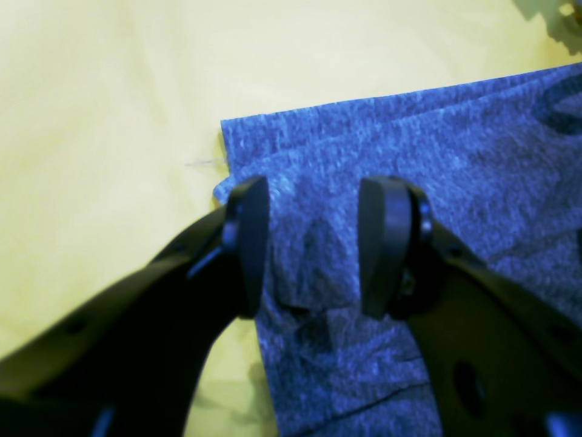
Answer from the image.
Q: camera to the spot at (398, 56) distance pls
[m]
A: That's 0.179 metres.
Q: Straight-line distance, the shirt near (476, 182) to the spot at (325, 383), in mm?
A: It comes to 132 millimetres.
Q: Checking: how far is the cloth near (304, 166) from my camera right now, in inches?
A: 6.5 inches or so.
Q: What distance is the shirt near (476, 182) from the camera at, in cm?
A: Its depth is about 16.9 centimetres.
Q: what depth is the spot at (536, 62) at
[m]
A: 0.185 metres from the camera.
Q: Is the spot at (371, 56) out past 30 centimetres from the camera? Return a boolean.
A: false
